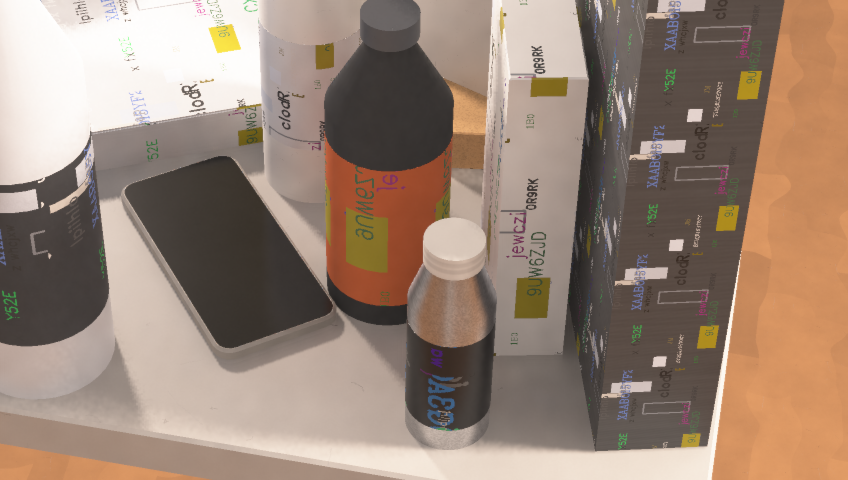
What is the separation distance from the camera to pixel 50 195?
1.004 metres

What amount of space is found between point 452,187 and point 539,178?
0.189 metres

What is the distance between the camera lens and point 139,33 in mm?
1272

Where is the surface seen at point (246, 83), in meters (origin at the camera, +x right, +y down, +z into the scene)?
(-0.105, -0.092, 1.240)

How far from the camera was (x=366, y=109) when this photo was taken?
3.433 ft

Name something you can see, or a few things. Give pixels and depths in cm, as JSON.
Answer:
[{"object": "bottle", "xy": [384, 163], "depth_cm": 105.8}, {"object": "box", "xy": [532, 168], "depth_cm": 103.1}]

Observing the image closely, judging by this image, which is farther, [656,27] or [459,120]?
[459,120]

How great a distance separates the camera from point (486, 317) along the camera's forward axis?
3.343ft

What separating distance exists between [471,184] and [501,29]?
20.6 centimetres

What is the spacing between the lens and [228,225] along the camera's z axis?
46.49 inches

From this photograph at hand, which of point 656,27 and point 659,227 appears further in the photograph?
point 659,227

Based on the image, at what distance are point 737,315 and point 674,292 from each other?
148.2 cm

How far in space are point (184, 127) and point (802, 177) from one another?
5.069 ft

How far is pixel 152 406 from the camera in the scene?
109.2 cm

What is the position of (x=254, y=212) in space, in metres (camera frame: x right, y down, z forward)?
(-0.096, -0.016, 1.189)

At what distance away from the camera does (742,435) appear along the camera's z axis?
232.4 cm

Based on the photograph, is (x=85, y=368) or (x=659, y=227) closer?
(x=659, y=227)

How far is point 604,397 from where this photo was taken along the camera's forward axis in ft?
3.435
